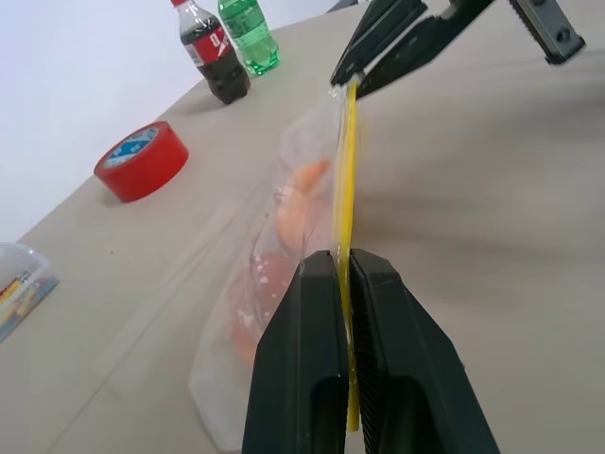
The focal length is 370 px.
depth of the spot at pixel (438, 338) Around 0.065 metres.
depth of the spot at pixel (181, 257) Around 0.313 metres.
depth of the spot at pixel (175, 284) Around 0.290 metres.
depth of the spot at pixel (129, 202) Around 0.452 metres.
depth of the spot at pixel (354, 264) Around 0.085 metres.
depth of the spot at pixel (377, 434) Around 0.066 metres.
